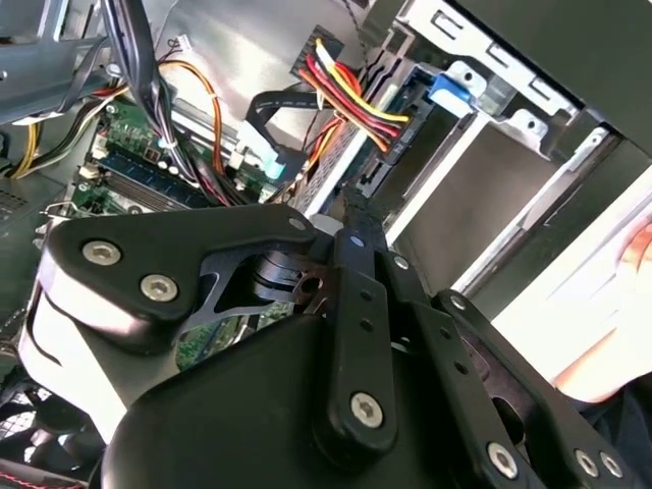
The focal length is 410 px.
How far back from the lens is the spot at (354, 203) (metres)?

Looks like 0.151 m.

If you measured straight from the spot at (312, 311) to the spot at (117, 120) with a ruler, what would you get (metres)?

Best guess: 0.279 m.

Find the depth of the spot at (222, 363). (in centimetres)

6.8 cm.

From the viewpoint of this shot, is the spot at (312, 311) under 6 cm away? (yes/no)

No.

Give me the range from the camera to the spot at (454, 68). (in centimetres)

Depth: 15.9 cm.

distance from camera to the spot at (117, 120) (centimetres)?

Roughly 30.5 cm from the viewpoint.

